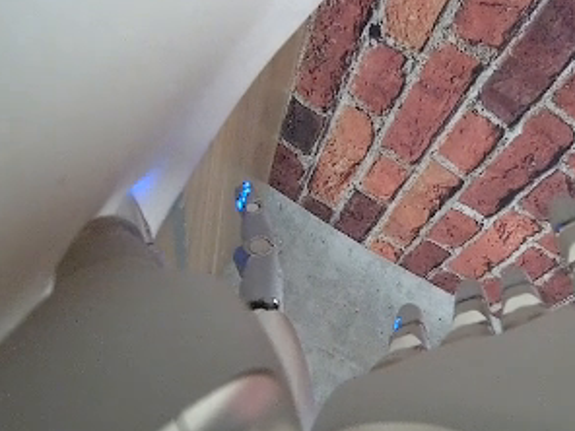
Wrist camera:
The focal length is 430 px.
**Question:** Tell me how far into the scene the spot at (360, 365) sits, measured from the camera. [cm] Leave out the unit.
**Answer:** 77.2

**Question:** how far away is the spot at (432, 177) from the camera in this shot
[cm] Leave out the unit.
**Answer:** 60.2

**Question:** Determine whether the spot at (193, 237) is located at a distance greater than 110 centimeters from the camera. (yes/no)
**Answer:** no

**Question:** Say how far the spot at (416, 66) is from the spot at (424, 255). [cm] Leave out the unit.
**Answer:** 33.8

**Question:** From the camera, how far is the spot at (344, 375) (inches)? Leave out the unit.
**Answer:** 30.0

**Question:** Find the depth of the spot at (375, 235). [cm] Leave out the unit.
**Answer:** 75.4

